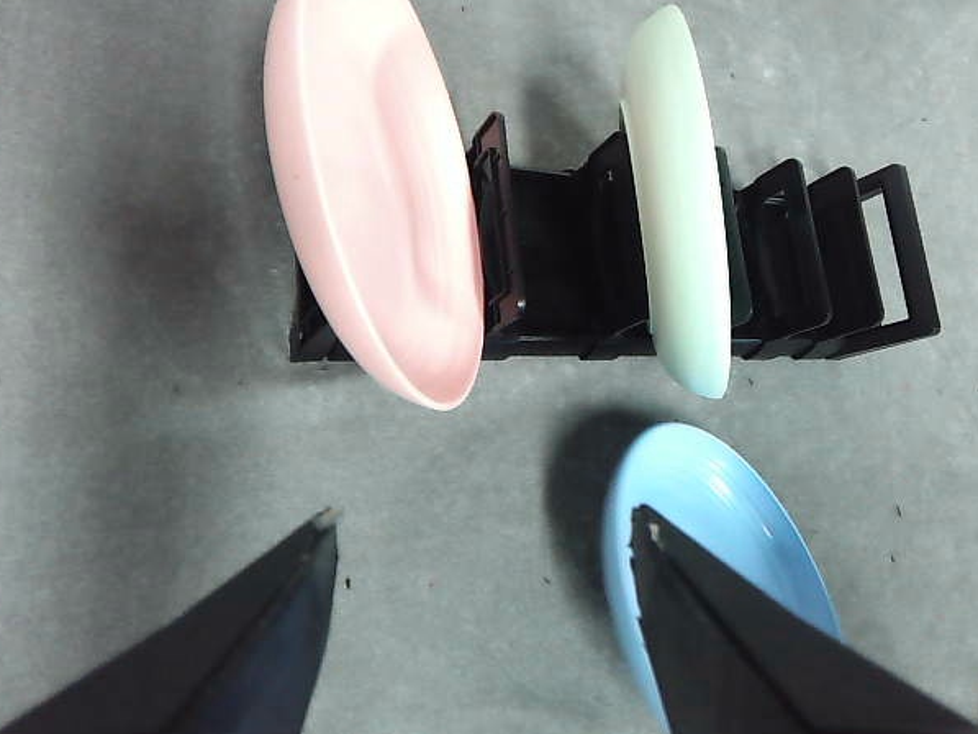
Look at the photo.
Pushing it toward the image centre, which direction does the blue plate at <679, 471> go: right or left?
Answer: left
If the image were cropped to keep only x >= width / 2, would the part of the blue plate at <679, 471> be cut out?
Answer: no
